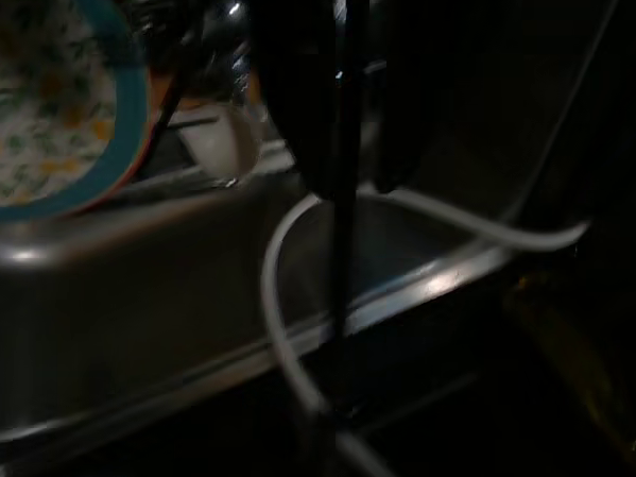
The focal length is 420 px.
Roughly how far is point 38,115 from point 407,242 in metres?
0.309

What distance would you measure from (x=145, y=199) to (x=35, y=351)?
6.50 inches

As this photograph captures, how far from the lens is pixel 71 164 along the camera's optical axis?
325 mm

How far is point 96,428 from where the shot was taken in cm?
34.5

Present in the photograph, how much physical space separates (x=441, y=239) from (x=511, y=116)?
0.119m

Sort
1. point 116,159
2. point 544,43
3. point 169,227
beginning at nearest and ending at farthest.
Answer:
point 544,43, point 116,159, point 169,227

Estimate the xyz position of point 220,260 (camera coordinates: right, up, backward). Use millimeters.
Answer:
(-95, -22, -406)

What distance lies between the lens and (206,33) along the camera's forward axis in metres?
0.304

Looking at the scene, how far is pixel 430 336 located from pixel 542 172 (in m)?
0.188

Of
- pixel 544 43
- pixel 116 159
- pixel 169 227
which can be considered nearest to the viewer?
pixel 544 43

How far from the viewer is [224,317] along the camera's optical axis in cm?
37.5

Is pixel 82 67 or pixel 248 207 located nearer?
pixel 82 67

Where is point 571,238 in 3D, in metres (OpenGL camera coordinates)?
(0.214, 0.000, -0.350)

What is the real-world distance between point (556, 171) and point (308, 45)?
307mm

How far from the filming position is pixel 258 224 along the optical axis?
1.384ft

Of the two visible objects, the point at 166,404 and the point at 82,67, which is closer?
the point at 82,67

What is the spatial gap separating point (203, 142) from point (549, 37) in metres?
0.281

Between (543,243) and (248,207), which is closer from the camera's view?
(543,243)

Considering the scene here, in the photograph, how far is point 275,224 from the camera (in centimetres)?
41.9

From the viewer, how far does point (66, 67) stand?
287 millimetres

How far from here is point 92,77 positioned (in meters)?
0.296

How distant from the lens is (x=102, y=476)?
1.185 ft

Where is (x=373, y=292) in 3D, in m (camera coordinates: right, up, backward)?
(0.049, -0.049, -0.372)
